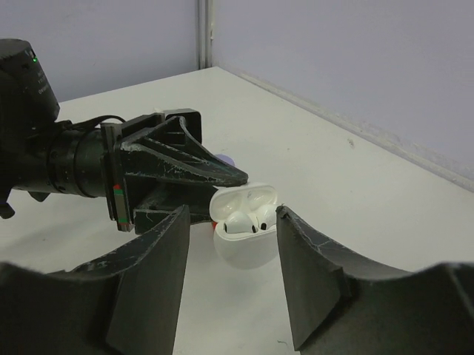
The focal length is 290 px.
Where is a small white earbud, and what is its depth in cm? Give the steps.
Location: (239, 222)
Endpoints: (224, 222), (251, 221)
Apparent size = √((251 − 224)² + (222 − 221)²) = 27 px
Actual size ≈ 1.6 cm
Distance = focal length × actual size ÷ apparent size = 290 × 1.6 ÷ 27 = 17.2 cm
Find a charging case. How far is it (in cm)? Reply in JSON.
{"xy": [244, 251], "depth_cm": 16.7}
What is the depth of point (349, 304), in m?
0.056
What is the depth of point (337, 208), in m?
0.396
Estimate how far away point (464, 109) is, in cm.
41.0
